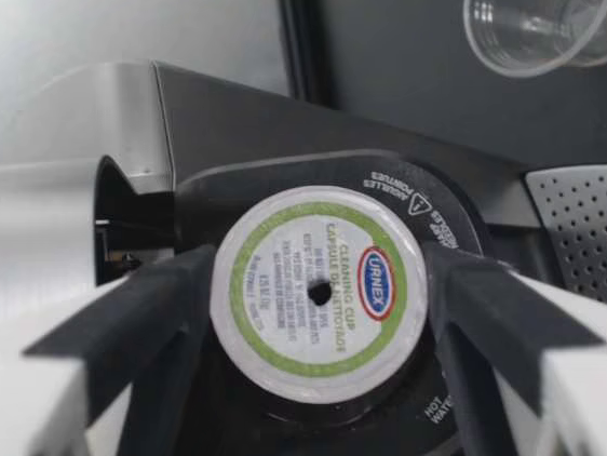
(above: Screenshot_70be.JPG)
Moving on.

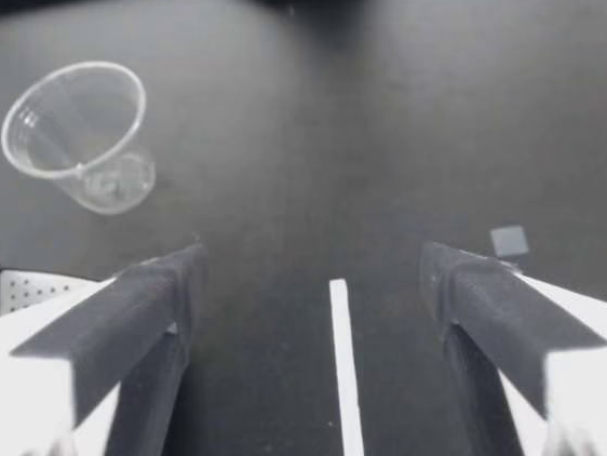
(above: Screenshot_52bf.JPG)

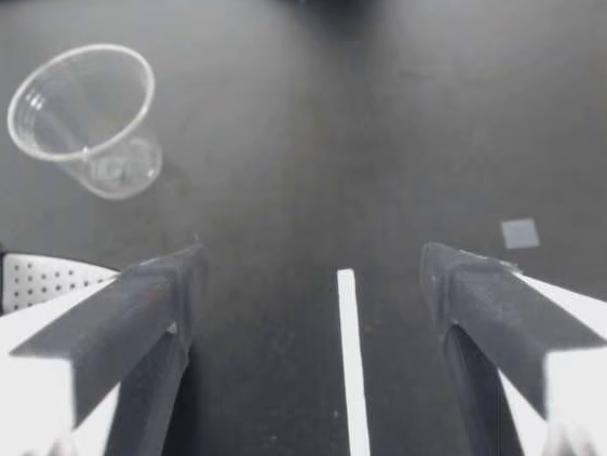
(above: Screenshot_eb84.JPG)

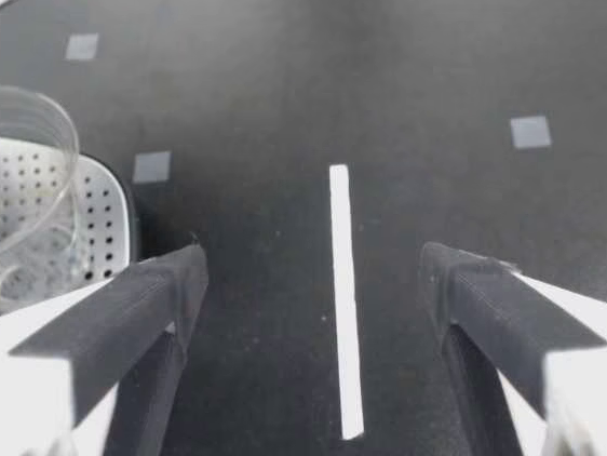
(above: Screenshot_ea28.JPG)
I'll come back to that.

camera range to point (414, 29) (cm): 40.3
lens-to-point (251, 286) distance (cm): 34.8
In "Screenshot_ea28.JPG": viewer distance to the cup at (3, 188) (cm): 35.8
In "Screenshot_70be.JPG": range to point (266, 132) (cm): 29.5
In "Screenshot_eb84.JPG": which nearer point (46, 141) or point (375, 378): point (375, 378)
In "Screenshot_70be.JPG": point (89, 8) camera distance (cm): 73.1
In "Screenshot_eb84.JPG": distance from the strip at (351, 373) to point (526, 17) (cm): 28.4
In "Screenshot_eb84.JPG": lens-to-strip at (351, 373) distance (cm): 37.3
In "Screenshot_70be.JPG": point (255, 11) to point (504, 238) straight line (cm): 39.3
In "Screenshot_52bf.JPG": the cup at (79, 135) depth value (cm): 47.7
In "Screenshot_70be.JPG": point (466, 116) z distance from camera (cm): 46.9
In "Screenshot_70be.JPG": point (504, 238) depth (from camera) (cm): 38.0
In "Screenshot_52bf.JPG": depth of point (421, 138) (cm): 45.3
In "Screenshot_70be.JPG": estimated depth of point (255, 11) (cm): 66.8
